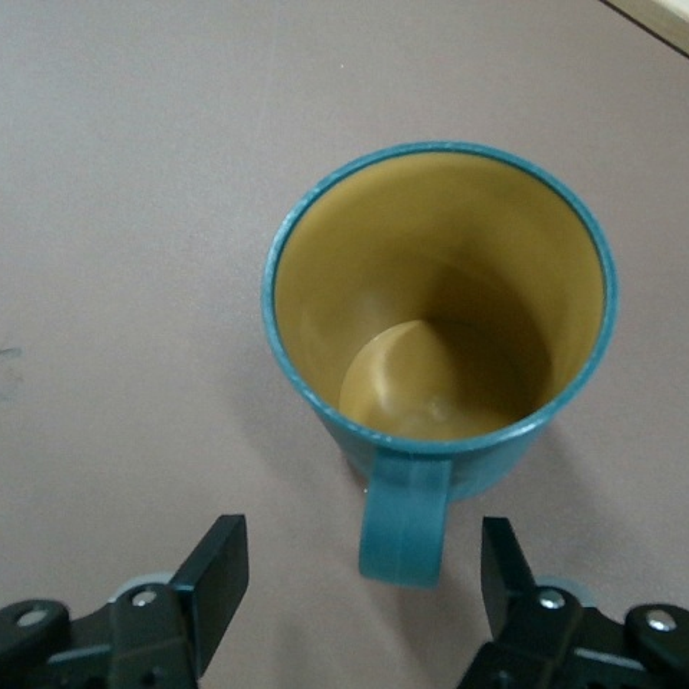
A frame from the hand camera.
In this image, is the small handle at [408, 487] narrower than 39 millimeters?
Yes.
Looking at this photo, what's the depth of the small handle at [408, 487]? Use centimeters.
11.8 centimeters.
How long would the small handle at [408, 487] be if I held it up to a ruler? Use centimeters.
2.9 centimeters.
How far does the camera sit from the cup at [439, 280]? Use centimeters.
20.1 centimeters.
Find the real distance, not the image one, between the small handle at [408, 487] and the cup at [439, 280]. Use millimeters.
100 millimeters.
